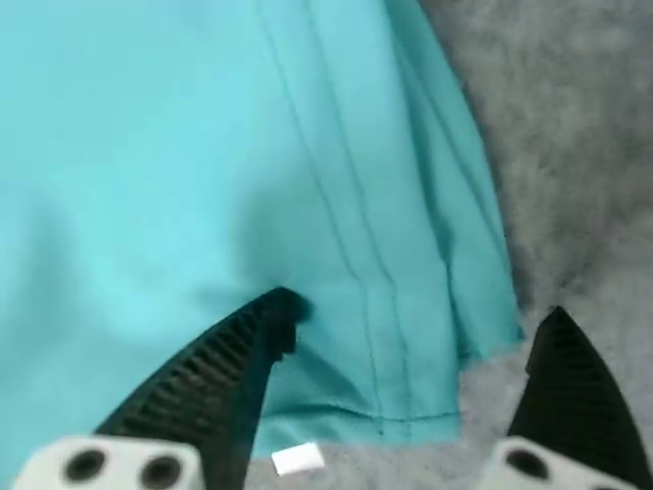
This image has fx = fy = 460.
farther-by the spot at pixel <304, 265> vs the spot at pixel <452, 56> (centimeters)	2.4
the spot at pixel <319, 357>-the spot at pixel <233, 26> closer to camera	spot at pixel <233, 26>
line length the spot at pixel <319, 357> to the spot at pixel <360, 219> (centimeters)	4.4
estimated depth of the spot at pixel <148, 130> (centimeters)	10.7
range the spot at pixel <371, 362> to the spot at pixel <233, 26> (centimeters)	8.9
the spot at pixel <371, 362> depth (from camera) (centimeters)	12.6
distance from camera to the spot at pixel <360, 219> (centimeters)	10.9
